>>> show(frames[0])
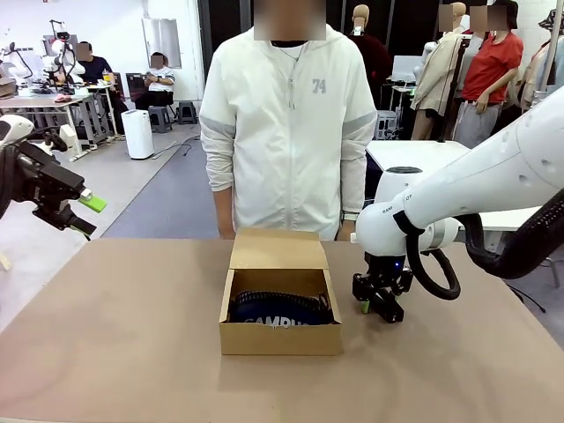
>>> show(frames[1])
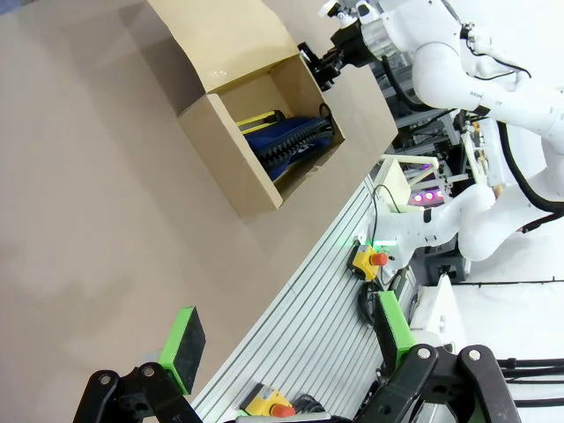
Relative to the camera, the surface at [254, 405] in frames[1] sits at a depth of 22.5 in.
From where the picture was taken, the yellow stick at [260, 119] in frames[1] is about 21.3 in away.
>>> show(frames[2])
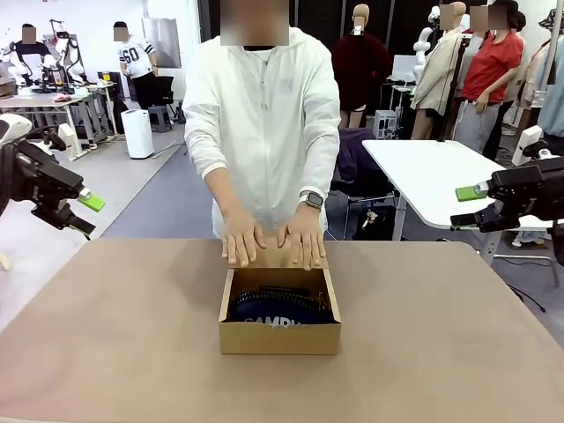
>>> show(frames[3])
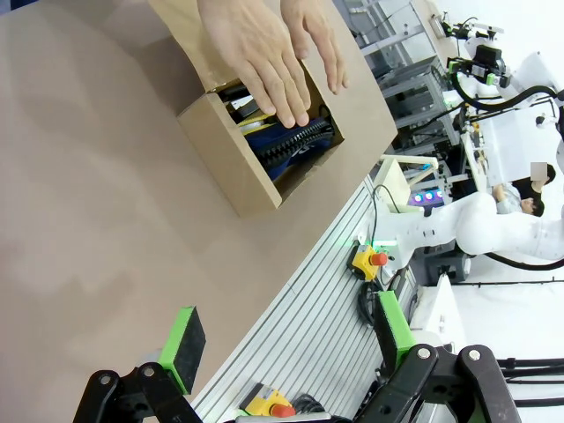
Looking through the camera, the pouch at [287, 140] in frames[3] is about 17.4 in away.
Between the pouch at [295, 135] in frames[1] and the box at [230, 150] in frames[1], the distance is 4.0 in.
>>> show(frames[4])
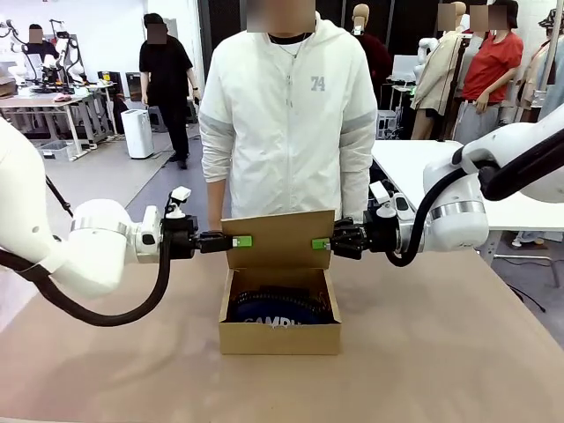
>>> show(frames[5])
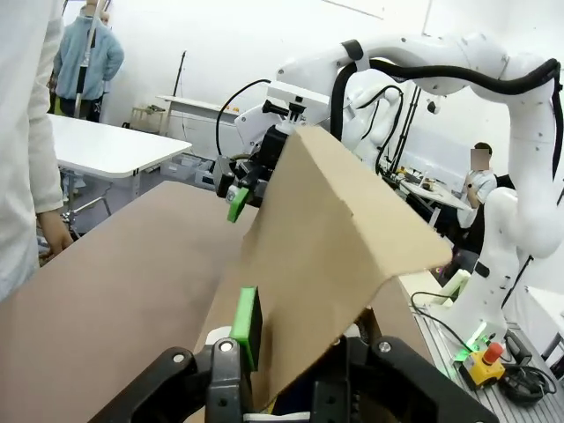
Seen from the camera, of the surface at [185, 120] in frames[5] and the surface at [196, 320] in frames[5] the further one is the surface at [185, 120] in frames[5].
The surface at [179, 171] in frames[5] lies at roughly 131.9 in from the camera.
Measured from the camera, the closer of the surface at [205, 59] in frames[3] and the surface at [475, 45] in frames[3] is the surface at [205, 59] in frames[3].
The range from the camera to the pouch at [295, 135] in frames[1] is 17.9 in.
